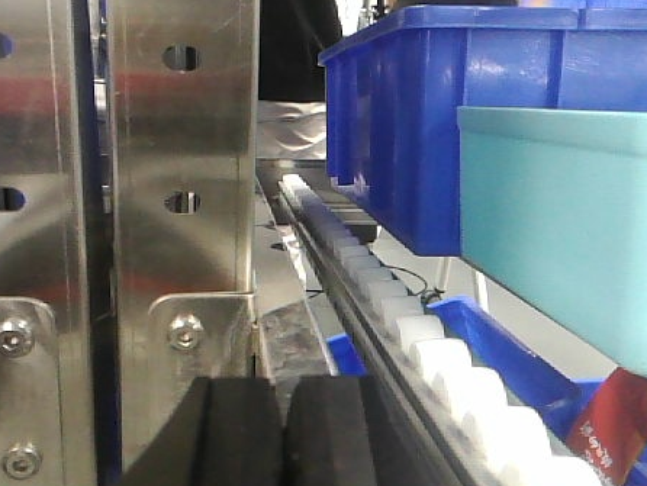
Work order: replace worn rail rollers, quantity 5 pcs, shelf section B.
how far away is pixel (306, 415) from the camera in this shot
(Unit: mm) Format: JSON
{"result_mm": 99}
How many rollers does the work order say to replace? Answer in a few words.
5 pcs
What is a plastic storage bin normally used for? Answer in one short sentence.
It is used for holding and organizing items.
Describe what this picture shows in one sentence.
A close-up view of a metal rack with bolted steel posts, a rail of white rollers, and blue and turquoise plastic bins to the right.
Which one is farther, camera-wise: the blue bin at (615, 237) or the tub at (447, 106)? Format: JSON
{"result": "tub"}
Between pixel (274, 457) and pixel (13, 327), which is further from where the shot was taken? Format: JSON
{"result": "pixel (13, 327)"}
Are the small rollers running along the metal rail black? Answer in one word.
White
